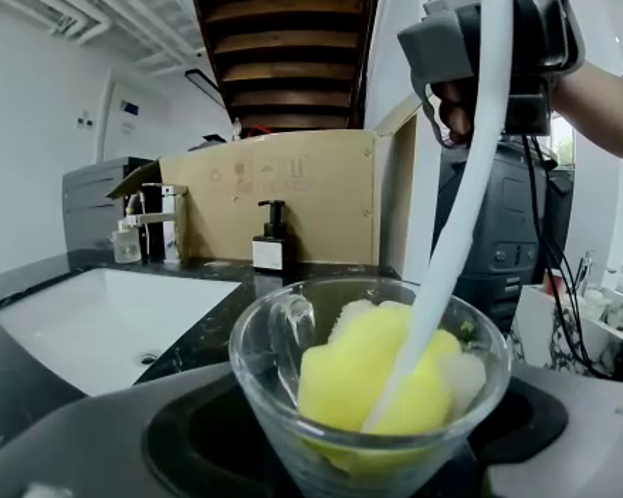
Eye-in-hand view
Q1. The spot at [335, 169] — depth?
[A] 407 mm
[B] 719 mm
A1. A

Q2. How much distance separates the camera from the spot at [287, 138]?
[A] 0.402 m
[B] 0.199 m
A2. A

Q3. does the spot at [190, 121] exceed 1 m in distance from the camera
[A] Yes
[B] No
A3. A

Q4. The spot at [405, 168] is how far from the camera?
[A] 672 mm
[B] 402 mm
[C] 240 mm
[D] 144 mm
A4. A

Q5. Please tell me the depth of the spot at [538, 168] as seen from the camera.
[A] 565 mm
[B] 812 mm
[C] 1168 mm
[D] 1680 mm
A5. A

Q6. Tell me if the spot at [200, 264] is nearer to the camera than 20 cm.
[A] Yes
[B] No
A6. B

